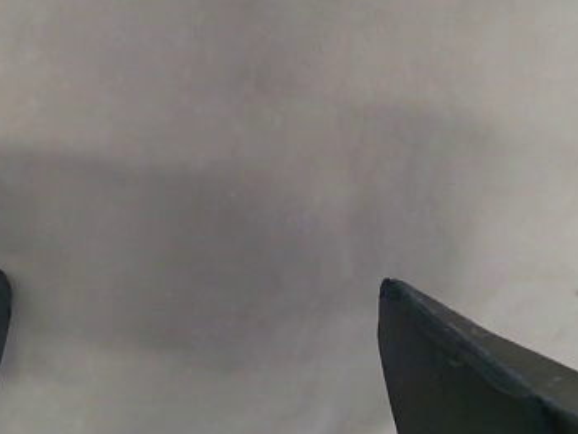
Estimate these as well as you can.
> Do you think pixel x=565, y=258 or pixel x=364, y=48 is closer to the camera?
Options: pixel x=364, y=48 | pixel x=565, y=258
pixel x=364, y=48
> Given pixel x=407, y=301 and pixel x=375, y=368, return the one closer to the camera.
Options: pixel x=407, y=301 | pixel x=375, y=368
pixel x=407, y=301
> Quick one: depth of pixel x=93, y=89?
Options: 141 millimeters | 91 millimeters | 58 millimeters | 219 millimeters
141 millimeters
> How far do you reckon pixel x=311, y=109 is from pixel x=93, y=89?
Options: 17 millimeters | 53 millimeters | 25 millimeters | 36 millimeters
53 millimeters
> Determine the distance from pixel x=208, y=48 to pixel x=364, y=48.
Options: 39 millimeters | 82 millimeters
39 millimeters
> How much distance separates the camera from pixel x=311, y=109?
Options: 161 millimeters | 103 millimeters
161 millimeters
> How far is pixel x=208, y=48 from where the picture was taken?
Options: 147 millimeters | 296 millimeters
147 millimeters
